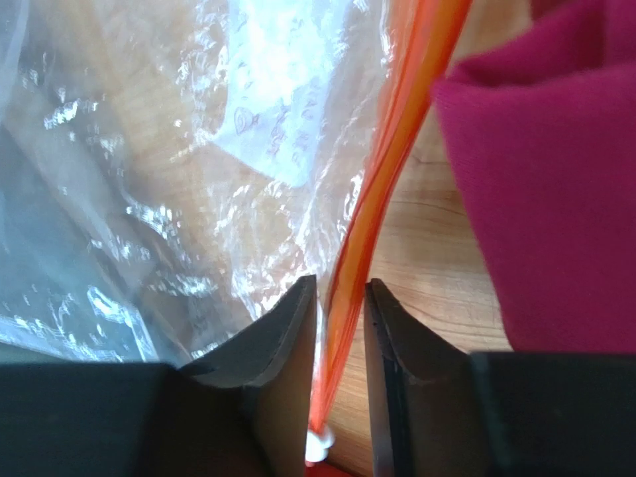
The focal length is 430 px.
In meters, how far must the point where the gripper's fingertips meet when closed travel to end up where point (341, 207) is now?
0.032

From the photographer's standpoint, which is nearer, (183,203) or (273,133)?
(273,133)

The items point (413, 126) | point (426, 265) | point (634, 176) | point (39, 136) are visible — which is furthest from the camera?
point (39, 136)

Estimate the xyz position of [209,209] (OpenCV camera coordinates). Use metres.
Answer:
(-0.055, -0.015, 0.222)

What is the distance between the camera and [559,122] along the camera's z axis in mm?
64

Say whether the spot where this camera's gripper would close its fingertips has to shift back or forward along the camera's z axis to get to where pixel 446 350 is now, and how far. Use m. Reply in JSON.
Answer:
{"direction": "back", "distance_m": 0.067}

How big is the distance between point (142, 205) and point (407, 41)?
7.68 inches

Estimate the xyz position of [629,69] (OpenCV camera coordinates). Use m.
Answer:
(0.045, -0.024, 0.058)

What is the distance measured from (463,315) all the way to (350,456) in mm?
149

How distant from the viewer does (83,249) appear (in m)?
0.295

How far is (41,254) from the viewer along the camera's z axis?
31.6cm

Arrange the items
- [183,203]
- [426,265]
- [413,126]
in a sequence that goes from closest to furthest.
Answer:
[413,126] → [426,265] → [183,203]

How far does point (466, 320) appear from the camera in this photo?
5.94 inches

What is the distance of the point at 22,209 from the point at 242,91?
0.775 ft

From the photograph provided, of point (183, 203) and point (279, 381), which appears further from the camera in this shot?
point (183, 203)

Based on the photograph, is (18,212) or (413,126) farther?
(18,212)

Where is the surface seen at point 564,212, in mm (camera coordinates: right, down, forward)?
(42, -5, 71)

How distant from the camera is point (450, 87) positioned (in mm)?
75

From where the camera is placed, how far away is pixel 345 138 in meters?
0.149

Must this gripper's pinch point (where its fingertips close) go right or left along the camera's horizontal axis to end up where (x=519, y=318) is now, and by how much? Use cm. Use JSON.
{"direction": "right", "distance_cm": 3.6}

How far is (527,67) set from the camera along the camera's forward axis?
0.077m

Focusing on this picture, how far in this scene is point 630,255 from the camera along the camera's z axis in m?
0.069

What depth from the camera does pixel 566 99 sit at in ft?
0.205

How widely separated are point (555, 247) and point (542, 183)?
1.3 cm

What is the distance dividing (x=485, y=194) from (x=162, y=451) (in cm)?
6.7

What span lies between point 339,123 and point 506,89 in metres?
0.086

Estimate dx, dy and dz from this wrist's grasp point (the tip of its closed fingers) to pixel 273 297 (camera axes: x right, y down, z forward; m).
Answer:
(-0.029, 0.013, 0.067)
